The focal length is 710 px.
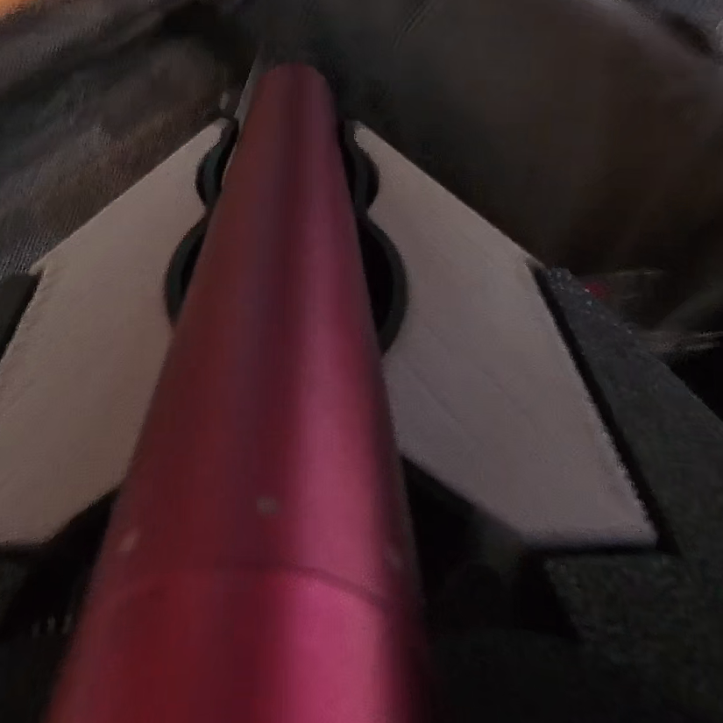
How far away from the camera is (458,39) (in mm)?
308

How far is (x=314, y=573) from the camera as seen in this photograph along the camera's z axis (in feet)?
0.182

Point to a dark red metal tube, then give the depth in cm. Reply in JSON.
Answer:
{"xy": [259, 492], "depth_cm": 5.9}

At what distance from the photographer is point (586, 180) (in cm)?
29.1

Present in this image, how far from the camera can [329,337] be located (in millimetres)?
74

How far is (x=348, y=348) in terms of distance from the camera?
0.244 feet

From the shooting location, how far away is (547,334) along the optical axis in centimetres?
8.8

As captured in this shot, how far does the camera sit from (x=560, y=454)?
7.6 cm

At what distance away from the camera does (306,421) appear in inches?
2.55
